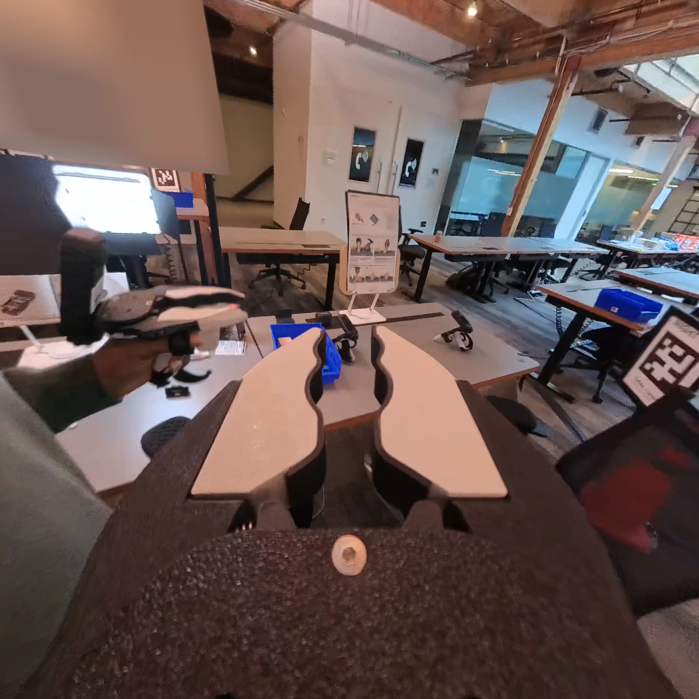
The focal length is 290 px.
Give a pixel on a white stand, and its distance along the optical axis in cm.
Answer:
[372,245], 141.9 cm

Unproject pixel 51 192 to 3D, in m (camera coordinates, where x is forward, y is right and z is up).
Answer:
(0.850, -0.863, 0.454)

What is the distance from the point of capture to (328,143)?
15.964 feet

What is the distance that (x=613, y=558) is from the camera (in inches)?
28.66

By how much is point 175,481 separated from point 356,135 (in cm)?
613.3

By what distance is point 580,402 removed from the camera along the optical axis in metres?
2.413

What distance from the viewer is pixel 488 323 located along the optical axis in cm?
356.8

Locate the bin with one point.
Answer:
(332,363)

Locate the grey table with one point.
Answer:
(454, 363)

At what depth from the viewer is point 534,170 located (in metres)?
4.643

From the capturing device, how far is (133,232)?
3.400 feet

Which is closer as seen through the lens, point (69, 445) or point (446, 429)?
point (446, 429)

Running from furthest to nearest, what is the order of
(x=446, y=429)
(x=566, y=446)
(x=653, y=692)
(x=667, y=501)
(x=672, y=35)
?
(x=672, y=35) → (x=566, y=446) → (x=667, y=501) → (x=446, y=429) → (x=653, y=692)

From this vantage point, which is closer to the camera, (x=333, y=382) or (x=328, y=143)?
(x=333, y=382)

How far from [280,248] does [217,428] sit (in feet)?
8.257

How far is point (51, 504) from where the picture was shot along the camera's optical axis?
24.0 centimetres

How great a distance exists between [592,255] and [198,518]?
6.148 meters

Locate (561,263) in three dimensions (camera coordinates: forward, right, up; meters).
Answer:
(4.978, 3.606, 1.462)

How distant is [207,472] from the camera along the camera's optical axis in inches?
2.63

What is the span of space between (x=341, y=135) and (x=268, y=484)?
19.732 feet
